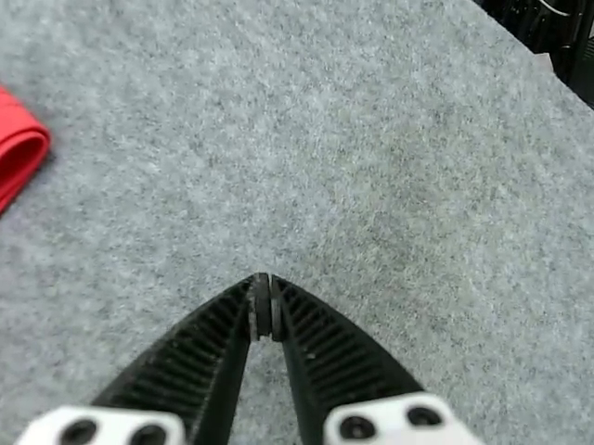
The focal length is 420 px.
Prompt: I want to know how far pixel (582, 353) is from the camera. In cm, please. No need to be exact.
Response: 21 cm

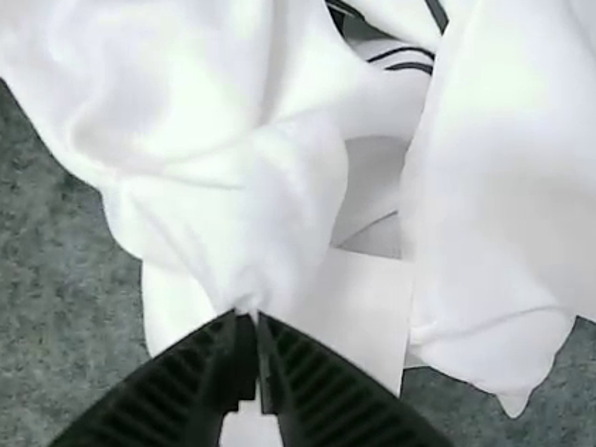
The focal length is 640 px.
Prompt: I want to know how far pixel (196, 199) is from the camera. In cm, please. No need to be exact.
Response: 15 cm

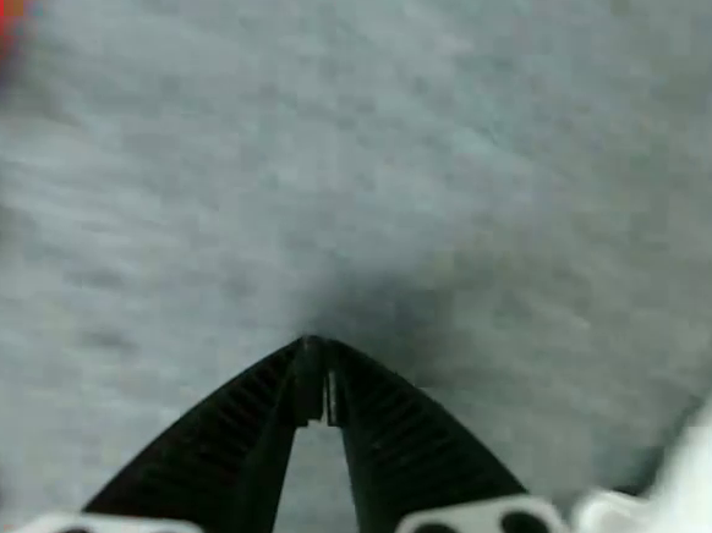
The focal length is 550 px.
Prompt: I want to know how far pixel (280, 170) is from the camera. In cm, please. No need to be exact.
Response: 11 cm

